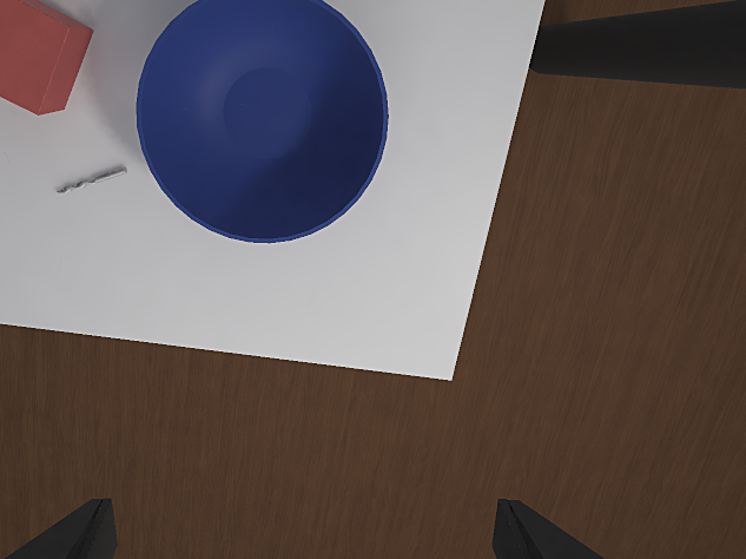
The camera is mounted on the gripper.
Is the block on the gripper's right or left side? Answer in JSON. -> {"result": "left"}
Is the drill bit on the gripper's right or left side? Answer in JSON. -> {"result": "left"}
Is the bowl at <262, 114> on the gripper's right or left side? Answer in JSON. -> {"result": "left"}
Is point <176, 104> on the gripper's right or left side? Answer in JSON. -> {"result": "left"}
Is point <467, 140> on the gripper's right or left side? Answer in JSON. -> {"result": "right"}
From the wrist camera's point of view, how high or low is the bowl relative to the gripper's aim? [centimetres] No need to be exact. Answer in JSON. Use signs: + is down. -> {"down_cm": -4}
